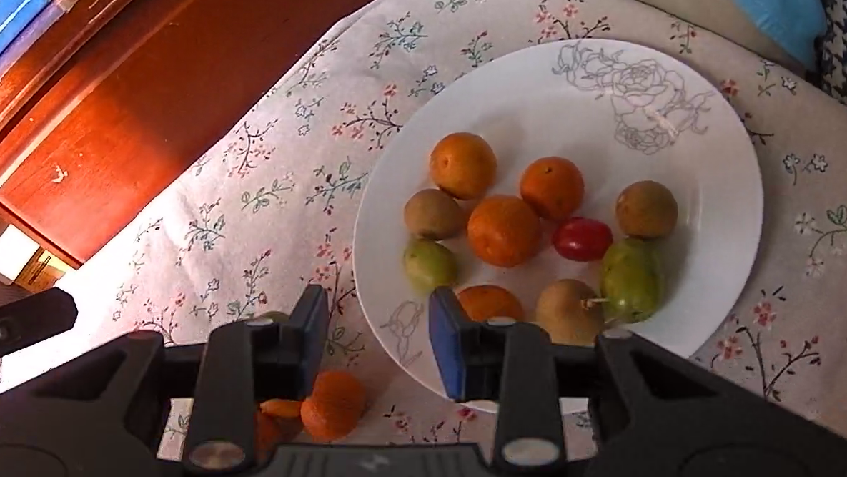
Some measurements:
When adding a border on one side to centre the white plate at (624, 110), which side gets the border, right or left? right
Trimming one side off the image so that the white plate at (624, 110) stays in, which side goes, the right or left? left
